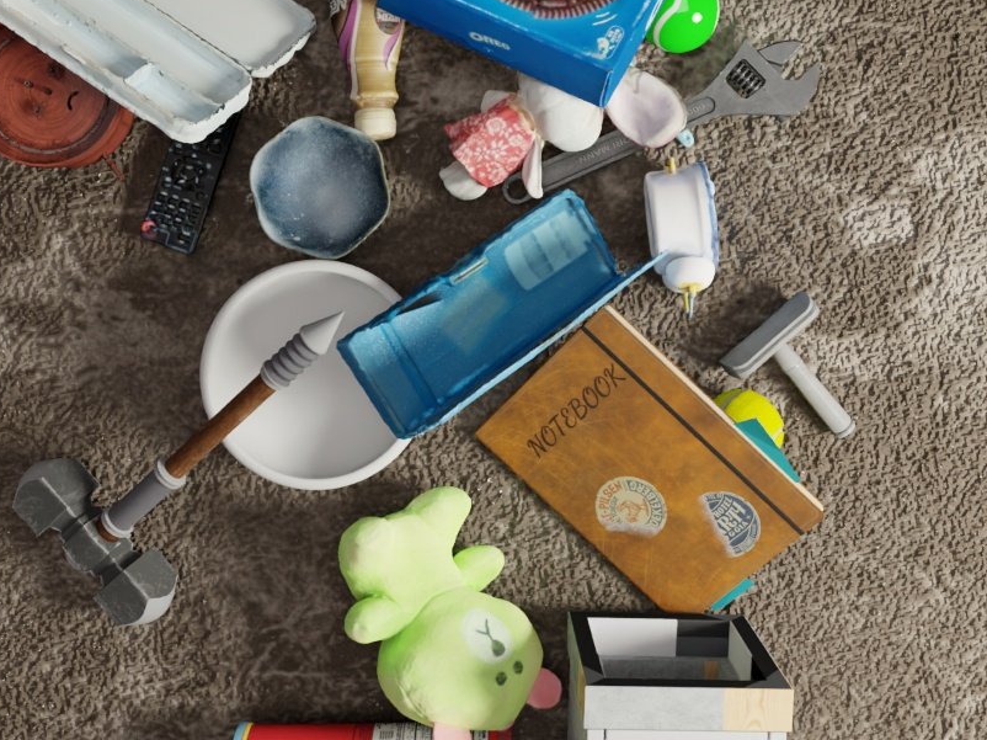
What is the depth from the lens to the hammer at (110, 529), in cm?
84.1
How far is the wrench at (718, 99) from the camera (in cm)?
91.4
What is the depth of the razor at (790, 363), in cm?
92.1
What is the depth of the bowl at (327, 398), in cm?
89.2
